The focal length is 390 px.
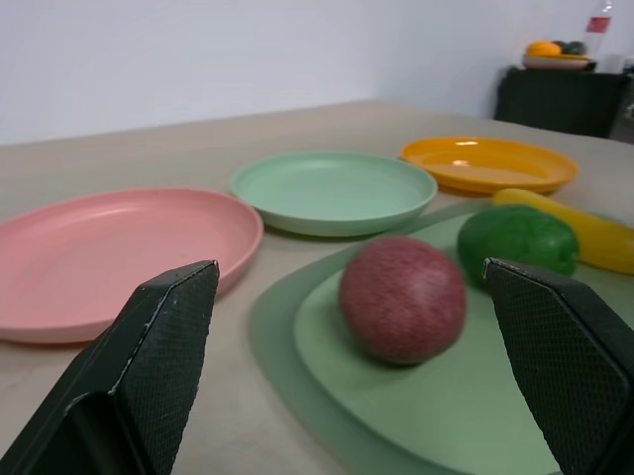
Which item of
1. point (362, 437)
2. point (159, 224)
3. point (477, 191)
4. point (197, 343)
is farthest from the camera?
point (477, 191)

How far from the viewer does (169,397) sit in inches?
2.77

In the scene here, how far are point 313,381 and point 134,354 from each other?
13.1 centimetres

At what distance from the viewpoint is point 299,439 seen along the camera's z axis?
15.5cm

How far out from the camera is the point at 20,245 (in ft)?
0.968

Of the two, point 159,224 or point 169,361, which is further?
point 159,224

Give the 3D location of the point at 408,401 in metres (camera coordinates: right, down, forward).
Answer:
(0.039, 0.070, 0.167)

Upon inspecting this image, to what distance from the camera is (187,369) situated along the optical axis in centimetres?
7.8

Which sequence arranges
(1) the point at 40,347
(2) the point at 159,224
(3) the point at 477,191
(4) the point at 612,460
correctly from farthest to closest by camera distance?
(3) the point at 477,191
(2) the point at 159,224
(1) the point at 40,347
(4) the point at 612,460

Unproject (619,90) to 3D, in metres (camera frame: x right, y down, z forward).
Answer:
(0.749, -0.370, 0.952)

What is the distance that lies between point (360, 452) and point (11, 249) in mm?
293

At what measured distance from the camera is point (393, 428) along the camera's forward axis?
0.155 metres

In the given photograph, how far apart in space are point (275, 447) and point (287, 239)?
17.9 cm

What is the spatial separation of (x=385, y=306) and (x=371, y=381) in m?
0.038

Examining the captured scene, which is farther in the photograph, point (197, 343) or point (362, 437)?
point (362, 437)

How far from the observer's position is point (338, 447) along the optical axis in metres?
0.149

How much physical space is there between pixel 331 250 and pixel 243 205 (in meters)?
0.083

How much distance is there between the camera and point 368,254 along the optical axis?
0.182 m

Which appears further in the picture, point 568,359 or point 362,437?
point 362,437

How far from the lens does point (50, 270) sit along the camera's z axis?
0.270 metres

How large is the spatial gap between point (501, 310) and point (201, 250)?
0.235 metres

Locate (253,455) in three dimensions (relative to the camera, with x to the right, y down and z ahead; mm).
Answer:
(-25, 85, 151)

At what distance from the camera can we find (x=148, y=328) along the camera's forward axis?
0.065 meters
